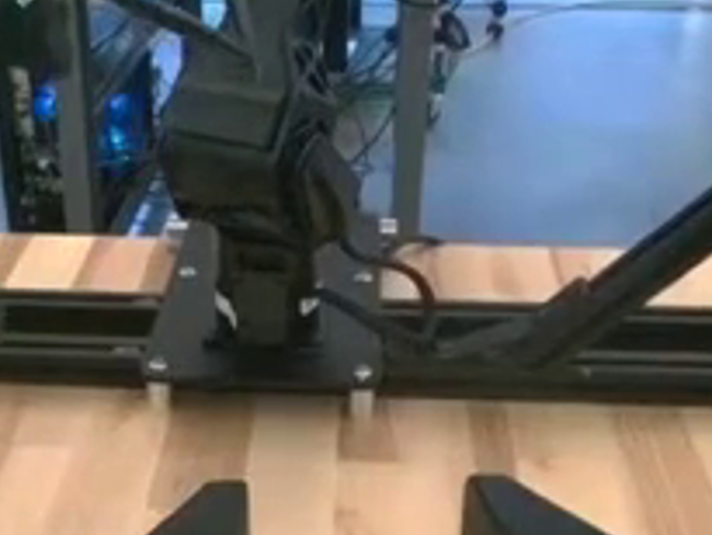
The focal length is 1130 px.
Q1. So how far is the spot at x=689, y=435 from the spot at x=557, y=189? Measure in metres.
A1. ~2.323 m

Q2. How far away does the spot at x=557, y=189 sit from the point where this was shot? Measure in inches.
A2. ~112.6 in

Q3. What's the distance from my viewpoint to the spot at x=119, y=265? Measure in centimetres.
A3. ~72.4 cm

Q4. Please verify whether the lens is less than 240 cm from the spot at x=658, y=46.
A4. no

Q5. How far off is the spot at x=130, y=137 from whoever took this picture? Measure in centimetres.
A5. ~239.1 cm

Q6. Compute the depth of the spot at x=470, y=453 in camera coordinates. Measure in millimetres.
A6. ~557 mm

